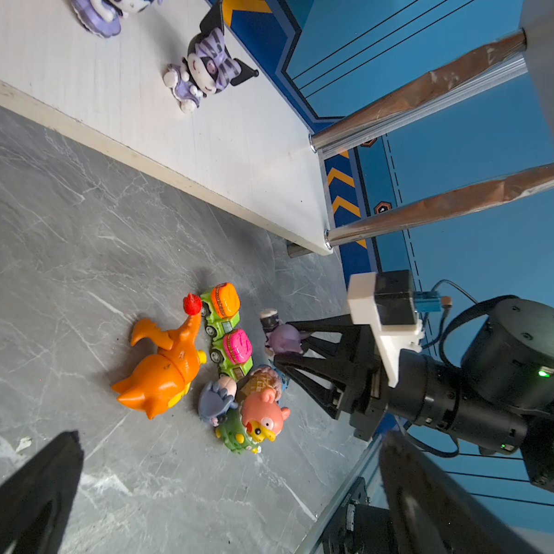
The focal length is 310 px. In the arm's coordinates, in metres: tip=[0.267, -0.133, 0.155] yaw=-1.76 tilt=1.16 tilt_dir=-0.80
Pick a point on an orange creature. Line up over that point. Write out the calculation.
Orange creature: pixel (154, 389)
Spot straight below the gripper: (21, 430)
Offset right in the image: about 0.065 m
Offset up in the image: about 0.021 m
Image right, in the arm's axes = (cos(yaw), sin(yaw)) = (cos(-1.76), sin(-1.76)) = (-0.188, -0.982)
Image up, in the arm's axes = (-sin(yaw), cos(yaw)) = (0.982, -0.188)
Move = offset right * image right + offset up * image up = 0.065 * (-0.188, -0.982) + 0.021 * (0.982, -0.188) = (0.008, -0.068) m
Goal = tip + move = (0.267, -0.133) + (0.008, -0.068) = (0.275, -0.201) m
Length of the move = sqrt(0.008^2 + (-0.068)^2) = 0.068 m
Lined up to begin with (within 0.02 m)? 0.068 >= 0.02, so no
